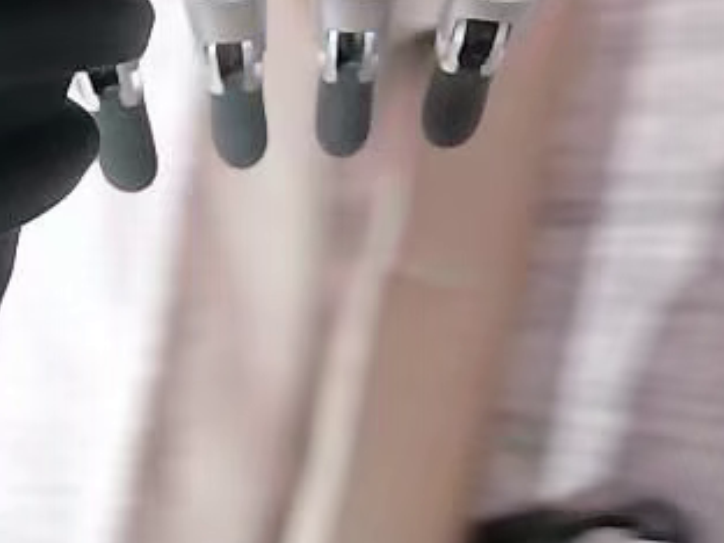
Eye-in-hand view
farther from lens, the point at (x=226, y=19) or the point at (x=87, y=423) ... The point at (x=87, y=423)
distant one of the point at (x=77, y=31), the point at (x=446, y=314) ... The point at (x=446, y=314)
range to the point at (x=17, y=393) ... 0.33 m
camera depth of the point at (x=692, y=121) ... 0.73 m
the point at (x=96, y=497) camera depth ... 0.33 m
